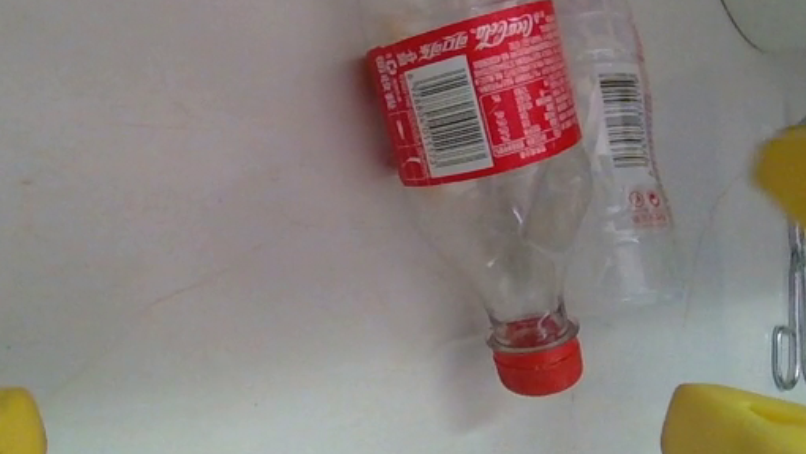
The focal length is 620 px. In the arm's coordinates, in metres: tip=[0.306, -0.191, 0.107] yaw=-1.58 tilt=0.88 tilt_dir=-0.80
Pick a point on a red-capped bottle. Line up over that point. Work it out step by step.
Red-capped bottle: at (482, 94)
Where the gripper would land: (128, 356)
Offset right in the picture ≈ 0.077 m
Offset up in the picture ≈ 0.071 m
Picture right, in the arm's axes = (cos(yaw), sin(yaw)) = (cos(-1.58), sin(-1.58)) = (-0.009, -1.000)
Picture up, in the arm's axes = (-sin(yaw), cos(yaw)) = (1.000, -0.009)
Move = offset right × picture right + offset up × picture up = 0.077 × (-0.009, -1.000) + 0.071 × (1.000, -0.009) = (0.070, -0.078) m
Target = tip + move = (0.306, -0.191) + (0.070, -0.078) = (0.376, -0.269) m
Distance to move = √(0.070² + (-0.078)²) = 0.105 m
Already lined up (within 0.02 m)? 0.105 ≥ 0.02, so no
